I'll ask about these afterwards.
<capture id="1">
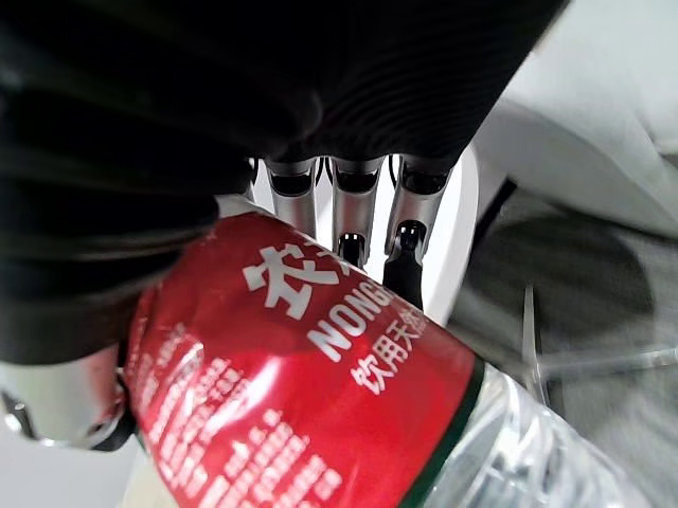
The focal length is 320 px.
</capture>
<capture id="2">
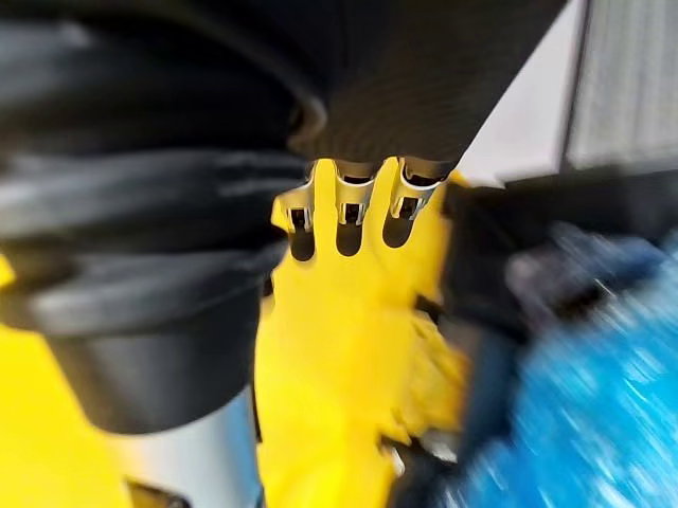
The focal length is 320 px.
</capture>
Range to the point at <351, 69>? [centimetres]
Roughly 5.8 cm from the viewpoint.
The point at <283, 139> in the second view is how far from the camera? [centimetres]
Close to 6.2 cm.
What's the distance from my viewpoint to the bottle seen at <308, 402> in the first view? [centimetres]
Approximately 6.3 cm.
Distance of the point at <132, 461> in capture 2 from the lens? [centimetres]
Maybe 6.5 cm.
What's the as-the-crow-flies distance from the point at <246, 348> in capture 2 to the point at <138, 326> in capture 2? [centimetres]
Looks like 2.4 cm.
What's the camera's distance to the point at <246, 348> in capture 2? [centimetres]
The point at <246, 348> in capture 2 sits about 7.2 cm away.
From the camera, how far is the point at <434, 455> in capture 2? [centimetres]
About 20.3 cm.
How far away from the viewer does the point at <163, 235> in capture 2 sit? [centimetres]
Estimated at 5.2 cm.
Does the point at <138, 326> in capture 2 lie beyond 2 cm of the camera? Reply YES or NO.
YES
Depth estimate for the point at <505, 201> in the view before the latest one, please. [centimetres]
Looks like 99.0 cm.
